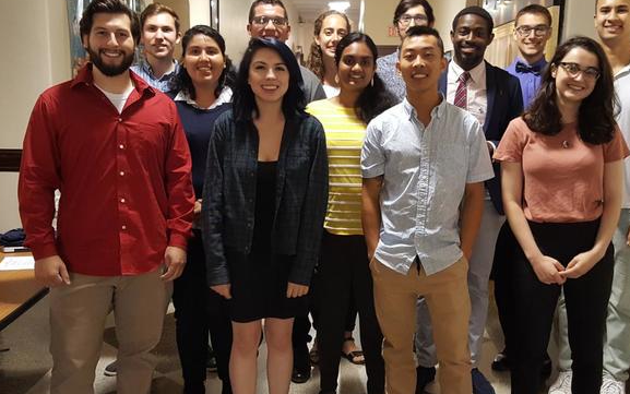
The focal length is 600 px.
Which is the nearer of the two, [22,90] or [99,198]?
[99,198]

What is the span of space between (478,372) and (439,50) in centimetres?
164

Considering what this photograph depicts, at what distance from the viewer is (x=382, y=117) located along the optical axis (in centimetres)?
215

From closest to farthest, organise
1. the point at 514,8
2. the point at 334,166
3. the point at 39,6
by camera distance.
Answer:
the point at 334,166
the point at 39,6
the point at 514,8

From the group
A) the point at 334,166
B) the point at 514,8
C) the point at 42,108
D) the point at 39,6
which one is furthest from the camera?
the point at 514,8

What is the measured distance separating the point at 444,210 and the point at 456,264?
20cm

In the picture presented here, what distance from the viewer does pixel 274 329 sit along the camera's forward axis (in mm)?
2246

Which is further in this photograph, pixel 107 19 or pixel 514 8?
pixel 514 8

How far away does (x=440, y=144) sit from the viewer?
6.80 ft

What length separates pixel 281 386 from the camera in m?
2.31

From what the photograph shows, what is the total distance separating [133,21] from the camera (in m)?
2.09

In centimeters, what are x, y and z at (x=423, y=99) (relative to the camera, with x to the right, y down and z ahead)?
(38, -34, 211)

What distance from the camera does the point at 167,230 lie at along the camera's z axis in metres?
2.20

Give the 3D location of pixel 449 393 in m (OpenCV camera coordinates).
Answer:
(0.50, 0.72, 2.21)

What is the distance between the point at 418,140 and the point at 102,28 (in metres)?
1.13

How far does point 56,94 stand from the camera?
2.00m

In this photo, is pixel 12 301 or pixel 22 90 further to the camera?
pixel 22 90

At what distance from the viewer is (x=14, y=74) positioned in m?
3.92

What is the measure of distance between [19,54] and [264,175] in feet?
8.47

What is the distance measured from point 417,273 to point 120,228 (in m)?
1.03

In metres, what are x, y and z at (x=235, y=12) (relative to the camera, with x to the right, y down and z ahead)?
(-1.20, -2.78, 9.06)

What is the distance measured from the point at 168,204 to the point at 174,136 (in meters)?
0.25

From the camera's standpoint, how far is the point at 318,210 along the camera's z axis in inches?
85.1
